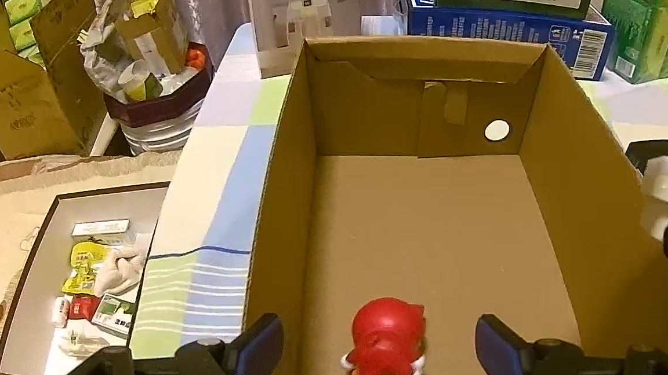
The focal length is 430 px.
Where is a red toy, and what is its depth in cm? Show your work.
Position in the image: (387, 330)
Opposite edges: (354, 347), (422, 348)
Apparent span = sqrt((422 - 354)^2 + (348 - 347)^2) = 68 px
Physical span ≈ 4.0 cm
Depth = focal length * physical span / apparent span = 430 * 4.0 / 68 = 25.3 cm
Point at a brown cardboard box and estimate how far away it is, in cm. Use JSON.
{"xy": [36, 110], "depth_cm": 75.4}
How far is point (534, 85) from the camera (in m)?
0.356
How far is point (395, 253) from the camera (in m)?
0.343
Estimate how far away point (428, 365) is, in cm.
28.1
